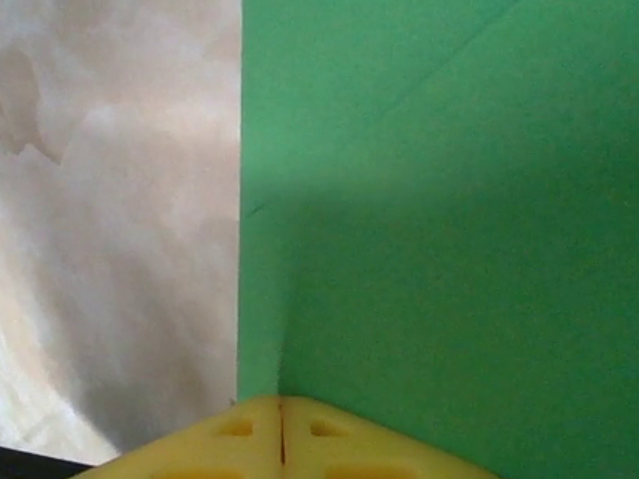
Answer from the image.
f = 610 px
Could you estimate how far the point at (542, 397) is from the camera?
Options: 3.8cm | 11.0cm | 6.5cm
6.5cm
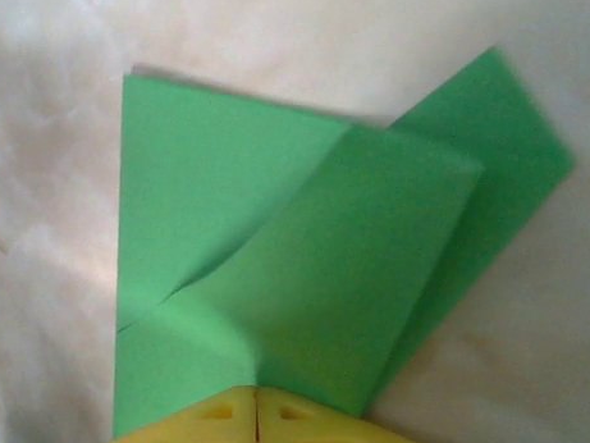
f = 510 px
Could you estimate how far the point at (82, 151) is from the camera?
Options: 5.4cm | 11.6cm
11.6cm
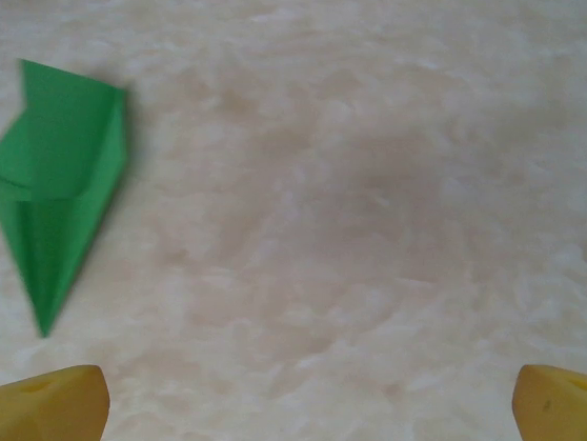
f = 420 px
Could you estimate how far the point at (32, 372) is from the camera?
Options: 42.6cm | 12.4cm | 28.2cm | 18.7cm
28.2cm
